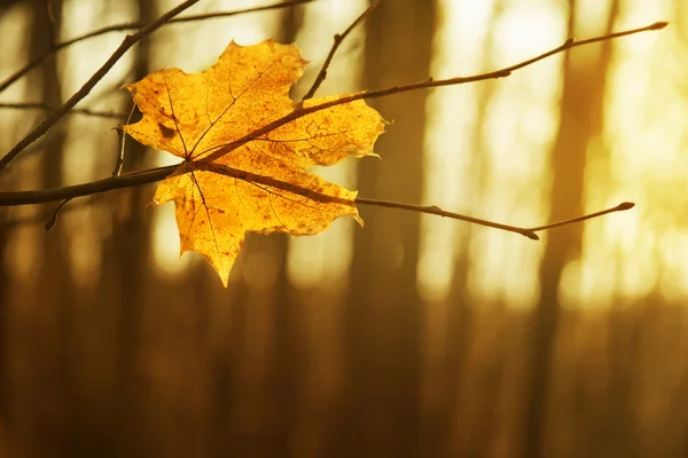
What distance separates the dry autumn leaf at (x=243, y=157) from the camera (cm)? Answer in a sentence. From where the picture was taken, the dry autumn leaf at (x=243, y=157) is about 39.5 centimeters away.
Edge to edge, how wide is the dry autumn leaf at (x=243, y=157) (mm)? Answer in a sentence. The span of the dry autumn leaf at (x=243, y=157) from edge to edge is 115 millimeters.
